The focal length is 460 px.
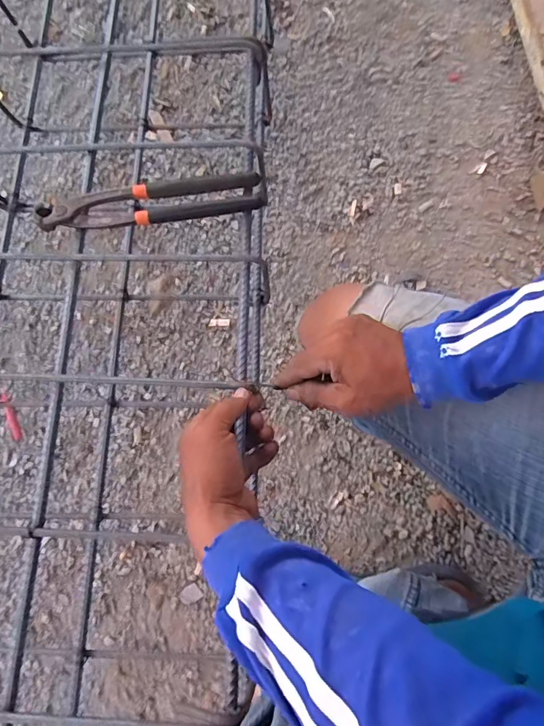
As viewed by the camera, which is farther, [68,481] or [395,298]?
[68,481]

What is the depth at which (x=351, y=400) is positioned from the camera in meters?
0.368

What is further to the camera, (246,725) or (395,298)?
(395,298)

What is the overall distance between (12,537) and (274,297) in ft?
1.686

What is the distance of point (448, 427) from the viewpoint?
41.5cm

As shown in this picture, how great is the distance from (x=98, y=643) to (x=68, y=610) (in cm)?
6.0

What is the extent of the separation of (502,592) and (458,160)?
2.209ft

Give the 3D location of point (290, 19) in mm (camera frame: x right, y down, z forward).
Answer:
(35, -640, 834)

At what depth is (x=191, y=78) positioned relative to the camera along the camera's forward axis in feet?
2.639

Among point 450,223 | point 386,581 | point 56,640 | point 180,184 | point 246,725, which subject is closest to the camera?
point 246,725

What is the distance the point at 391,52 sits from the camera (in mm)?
813

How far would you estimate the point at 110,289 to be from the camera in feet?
2.402

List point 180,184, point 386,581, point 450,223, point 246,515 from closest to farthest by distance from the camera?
1. point 246,515
2. point 180,184
3. point 386,581
4. point 450,223

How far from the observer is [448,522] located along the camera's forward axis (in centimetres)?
65.1

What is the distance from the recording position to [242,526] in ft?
1.089

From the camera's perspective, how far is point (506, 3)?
826mm

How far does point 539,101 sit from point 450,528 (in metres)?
0.732

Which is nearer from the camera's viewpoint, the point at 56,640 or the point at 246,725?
the point at 246,725

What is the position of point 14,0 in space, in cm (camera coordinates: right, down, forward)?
(-47.6, -67.1, 83.5)

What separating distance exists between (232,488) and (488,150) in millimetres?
743

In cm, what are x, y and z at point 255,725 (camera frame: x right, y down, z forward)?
(-0.9, 21.6, 28.4)

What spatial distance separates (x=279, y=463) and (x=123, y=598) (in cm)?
27.8

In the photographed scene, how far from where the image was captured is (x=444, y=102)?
796 mm
